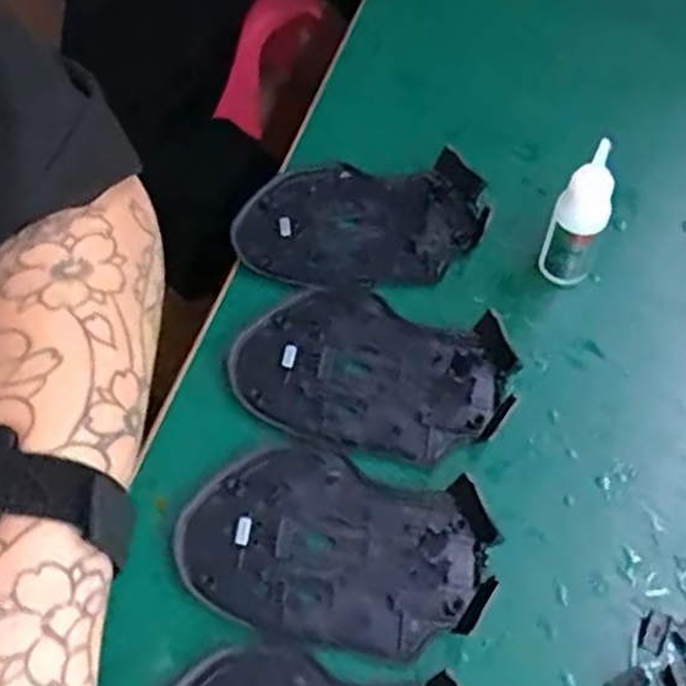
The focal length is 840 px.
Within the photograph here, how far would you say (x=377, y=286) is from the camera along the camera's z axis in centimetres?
38.5

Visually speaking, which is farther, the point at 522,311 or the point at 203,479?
the point at 522,311

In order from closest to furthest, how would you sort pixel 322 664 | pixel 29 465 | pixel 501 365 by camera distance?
1. pixel 29 465
2. pixel 322 664
3. pixel 501 365

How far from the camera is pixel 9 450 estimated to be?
264 mm

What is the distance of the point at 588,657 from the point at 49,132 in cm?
26.5

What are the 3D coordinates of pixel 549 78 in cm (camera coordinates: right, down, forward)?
(17.3, -22.1, 71.1)

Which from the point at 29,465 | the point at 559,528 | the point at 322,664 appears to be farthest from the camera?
the point at 559,528

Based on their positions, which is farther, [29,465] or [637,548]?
[637,548]

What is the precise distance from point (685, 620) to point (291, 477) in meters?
0.15

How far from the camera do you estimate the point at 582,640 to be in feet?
0.99

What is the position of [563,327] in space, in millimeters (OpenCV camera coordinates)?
(97, -7, 372)

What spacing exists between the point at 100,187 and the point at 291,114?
1.25 metres

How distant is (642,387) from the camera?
35.5cm

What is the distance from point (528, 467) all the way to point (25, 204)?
0.704 feet

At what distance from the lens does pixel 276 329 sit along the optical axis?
0.37 metres

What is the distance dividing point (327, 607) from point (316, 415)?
79mm

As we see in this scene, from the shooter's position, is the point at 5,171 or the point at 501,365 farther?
the point at 501,365

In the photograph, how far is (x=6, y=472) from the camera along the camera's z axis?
25.9cm

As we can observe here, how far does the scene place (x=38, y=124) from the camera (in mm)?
285

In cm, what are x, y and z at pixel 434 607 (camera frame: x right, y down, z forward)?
(3.3, 9.6, 30.3)

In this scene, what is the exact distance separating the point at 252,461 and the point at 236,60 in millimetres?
785

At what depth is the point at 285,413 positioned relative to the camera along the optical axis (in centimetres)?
34.7

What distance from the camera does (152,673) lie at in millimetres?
295
